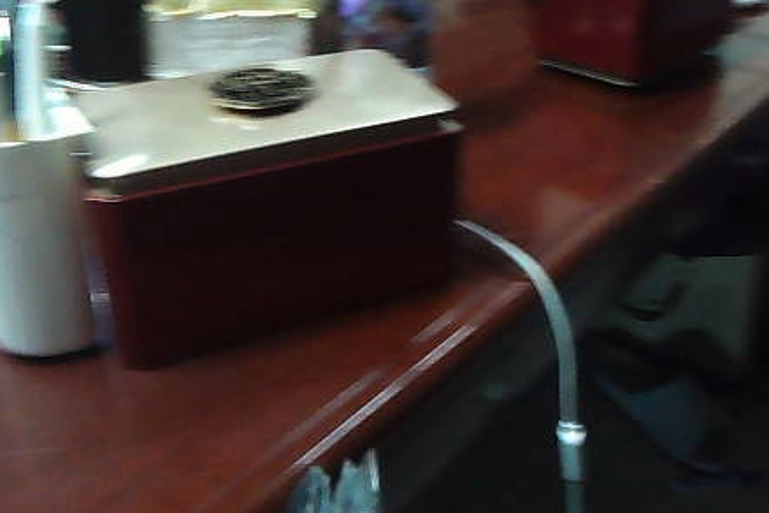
[request] How far are the fingers' ends from the pen holder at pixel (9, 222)?
[reply] 0.250 m
[request] The dark red box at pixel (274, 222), relative to the gripper: left side or right side?
[reply] left
[request] Forward gap along the gripper's pointing direction between gripper tips and the dark red box?
[reply] 0.204 m
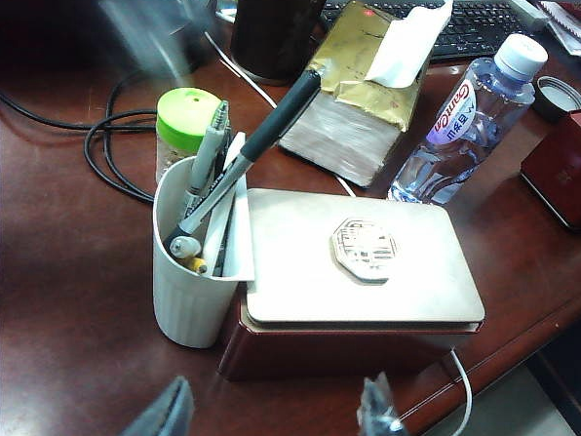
[request] How far are the fingers' ends from the pen holder at pixel (195, 282)?
[reply] 0.143 m
[request] The long black marker at pixel (258, 139), relative to the gripper: left side or right side?
[reply] left
[request] Forward gap along the gripper's pointing direction between gripper tips and the long black marker at pixel (258, 139)?
[reply] 0.166 m
